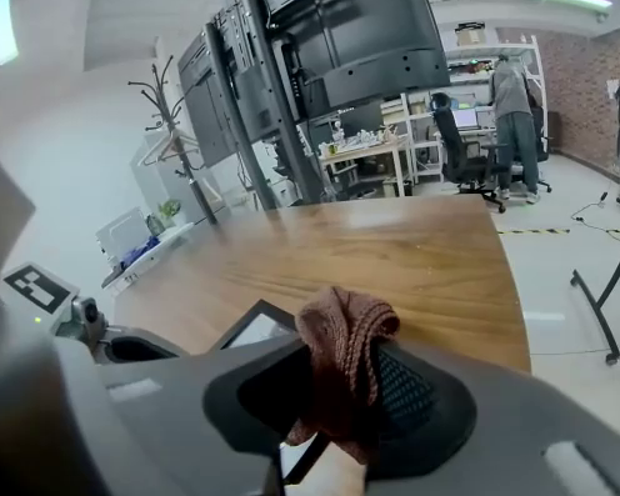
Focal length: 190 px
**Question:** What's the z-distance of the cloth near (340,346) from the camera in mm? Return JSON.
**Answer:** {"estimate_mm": 86}

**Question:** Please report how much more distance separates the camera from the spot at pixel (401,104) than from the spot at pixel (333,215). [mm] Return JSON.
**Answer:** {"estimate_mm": 1701}

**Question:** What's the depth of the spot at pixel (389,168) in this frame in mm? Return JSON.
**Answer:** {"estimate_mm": 2989}

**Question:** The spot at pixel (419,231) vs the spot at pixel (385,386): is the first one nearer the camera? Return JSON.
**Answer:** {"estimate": false}

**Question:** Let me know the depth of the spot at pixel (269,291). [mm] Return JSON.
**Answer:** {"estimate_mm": 265}

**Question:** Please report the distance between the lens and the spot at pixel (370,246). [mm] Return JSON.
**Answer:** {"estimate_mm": 274}

